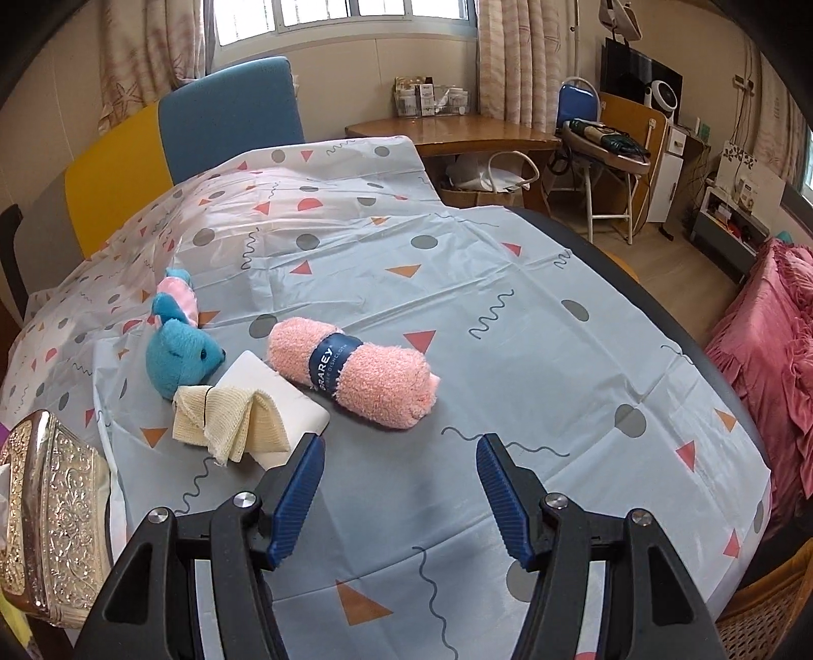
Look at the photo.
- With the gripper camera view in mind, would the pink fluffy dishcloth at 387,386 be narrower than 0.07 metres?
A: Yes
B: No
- A
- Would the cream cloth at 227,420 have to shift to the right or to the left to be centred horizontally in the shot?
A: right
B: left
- A
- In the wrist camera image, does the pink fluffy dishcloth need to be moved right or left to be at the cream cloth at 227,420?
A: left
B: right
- A
